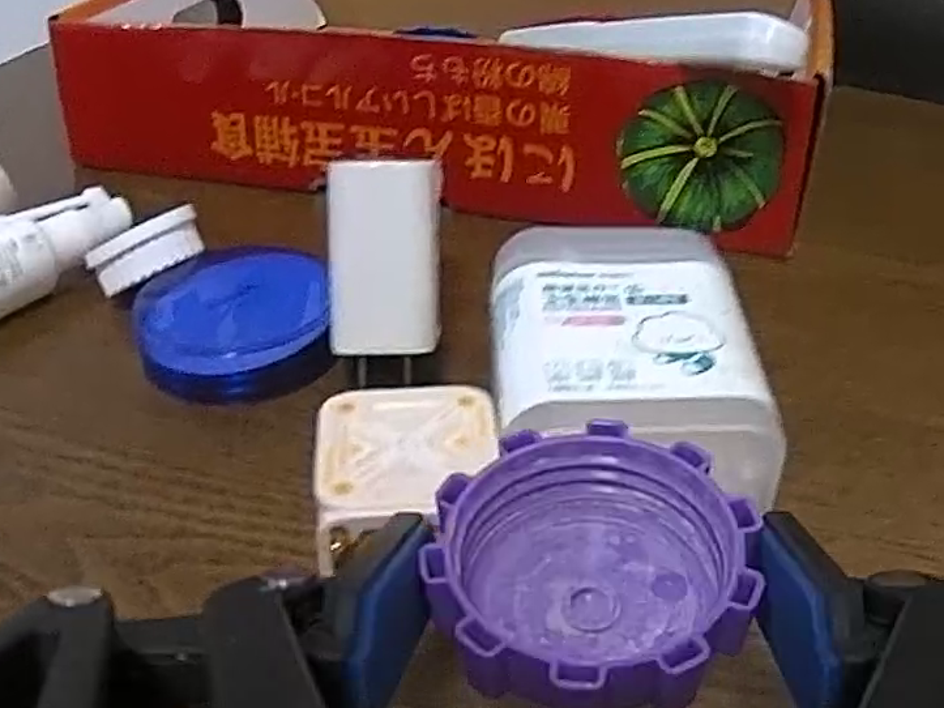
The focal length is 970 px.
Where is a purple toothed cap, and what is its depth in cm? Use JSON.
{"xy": [588, 574], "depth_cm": 14.1}
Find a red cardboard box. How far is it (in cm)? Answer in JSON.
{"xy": [261, 60], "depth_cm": 35.4}
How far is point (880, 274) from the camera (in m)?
0.355
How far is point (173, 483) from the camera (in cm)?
23.2
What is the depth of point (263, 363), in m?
0.260
